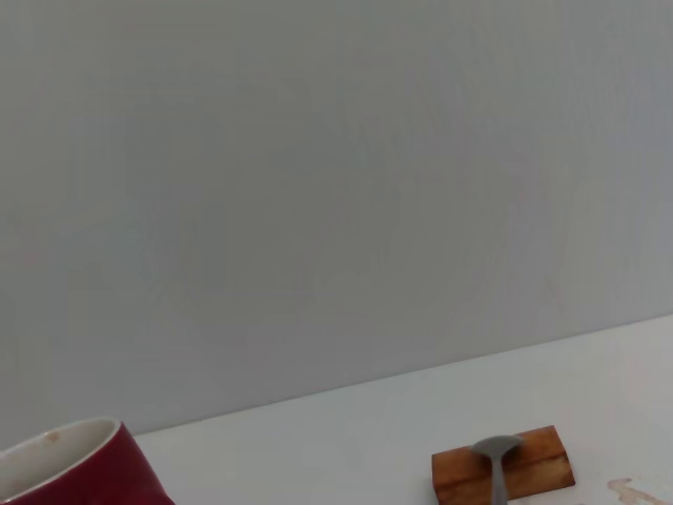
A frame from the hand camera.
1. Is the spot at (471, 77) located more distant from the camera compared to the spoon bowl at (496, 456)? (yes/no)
yes
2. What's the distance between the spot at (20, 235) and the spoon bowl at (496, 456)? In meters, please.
approximately 0.397 meters
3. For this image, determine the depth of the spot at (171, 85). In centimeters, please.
approximately 45.1 centimeters
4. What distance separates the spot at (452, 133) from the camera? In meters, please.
approximately 0.435 meters
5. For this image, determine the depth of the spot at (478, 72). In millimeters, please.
approximately 423 millimeters
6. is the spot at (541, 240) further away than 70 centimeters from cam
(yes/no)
no
